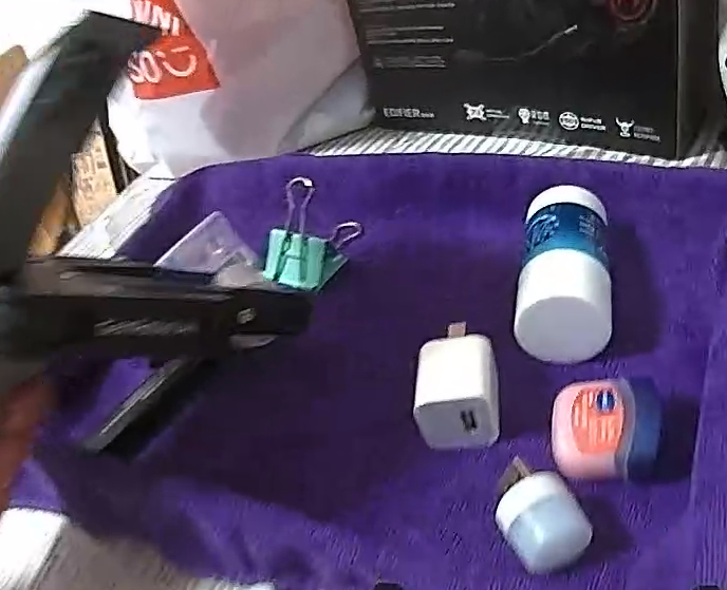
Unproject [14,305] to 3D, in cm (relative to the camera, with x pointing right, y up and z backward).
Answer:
(-10.2, 0.3, -16.9)

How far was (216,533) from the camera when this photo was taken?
0.200m

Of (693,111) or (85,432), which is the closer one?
(85,432)

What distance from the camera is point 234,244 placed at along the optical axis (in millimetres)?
340

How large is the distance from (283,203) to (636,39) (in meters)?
0.213

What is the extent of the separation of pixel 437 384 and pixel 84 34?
16.5cm

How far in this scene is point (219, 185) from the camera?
1.313 ft

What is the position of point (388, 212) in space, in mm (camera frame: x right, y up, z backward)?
(12, 44, -345)

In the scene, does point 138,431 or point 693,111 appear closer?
point 138,431

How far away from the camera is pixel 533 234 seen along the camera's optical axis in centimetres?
25.6

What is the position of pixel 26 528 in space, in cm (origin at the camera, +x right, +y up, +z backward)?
(-17.4, -10.0, -27.8)

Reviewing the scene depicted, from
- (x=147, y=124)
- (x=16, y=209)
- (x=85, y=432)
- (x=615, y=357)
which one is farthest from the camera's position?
(x=147, y=124)

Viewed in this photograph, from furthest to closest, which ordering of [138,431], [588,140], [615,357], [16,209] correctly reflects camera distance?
1. [588,140]
2. [138,431]
3. [615,357]
4. [16,209]

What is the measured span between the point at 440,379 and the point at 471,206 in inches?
5.04

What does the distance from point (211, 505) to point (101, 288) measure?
77 mm

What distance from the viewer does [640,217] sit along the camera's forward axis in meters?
0.270

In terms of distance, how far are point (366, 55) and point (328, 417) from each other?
26.6cm

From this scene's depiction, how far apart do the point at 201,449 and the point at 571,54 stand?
0.277m

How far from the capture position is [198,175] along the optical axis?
40.9 cm

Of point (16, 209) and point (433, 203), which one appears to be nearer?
point (16, 209)

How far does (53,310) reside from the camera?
0.574 feet

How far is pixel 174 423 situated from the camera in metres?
0.286

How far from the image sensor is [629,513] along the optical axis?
0.597 feet
